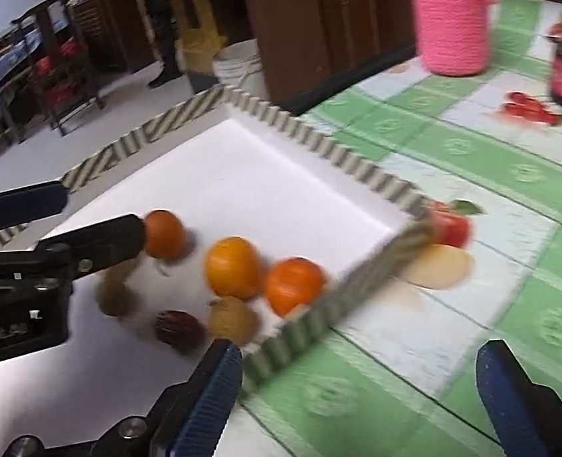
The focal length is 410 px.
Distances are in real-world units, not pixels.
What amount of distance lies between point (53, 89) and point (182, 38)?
51.88 inches

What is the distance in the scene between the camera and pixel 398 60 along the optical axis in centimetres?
42.4

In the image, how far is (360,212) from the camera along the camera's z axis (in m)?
0.249

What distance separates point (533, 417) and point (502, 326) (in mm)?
123

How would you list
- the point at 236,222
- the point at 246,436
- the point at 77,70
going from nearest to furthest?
the point at 246,436, the point at 236,222, the point at 77,70

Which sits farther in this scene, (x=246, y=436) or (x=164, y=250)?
(x=164, y=250)

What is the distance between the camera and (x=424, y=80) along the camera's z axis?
0.381m

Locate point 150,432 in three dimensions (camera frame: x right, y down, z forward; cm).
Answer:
(-3.0, 4.2, 7.7)

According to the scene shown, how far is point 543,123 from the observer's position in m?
0.288

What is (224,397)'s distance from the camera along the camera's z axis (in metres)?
0.101

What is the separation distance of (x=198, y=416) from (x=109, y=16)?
12.656 ft

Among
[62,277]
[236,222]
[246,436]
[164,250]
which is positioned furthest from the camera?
[236,222]

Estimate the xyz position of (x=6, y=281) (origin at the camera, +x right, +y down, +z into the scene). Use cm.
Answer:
(-8.3, 1.5, 10.1)

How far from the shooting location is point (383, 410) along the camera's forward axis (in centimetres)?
16.5

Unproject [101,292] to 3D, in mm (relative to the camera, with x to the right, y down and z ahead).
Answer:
(-110, 37, 230)

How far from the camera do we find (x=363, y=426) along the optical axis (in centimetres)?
16.2

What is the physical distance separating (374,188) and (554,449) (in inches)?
7.38

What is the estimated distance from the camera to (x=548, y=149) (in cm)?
26.2

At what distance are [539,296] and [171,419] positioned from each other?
0.188m

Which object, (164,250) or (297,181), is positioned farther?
(297,181)

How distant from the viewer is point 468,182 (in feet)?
0.837

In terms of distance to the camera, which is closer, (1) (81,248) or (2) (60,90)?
(1) (81,248)

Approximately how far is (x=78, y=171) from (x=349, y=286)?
0.235 meters
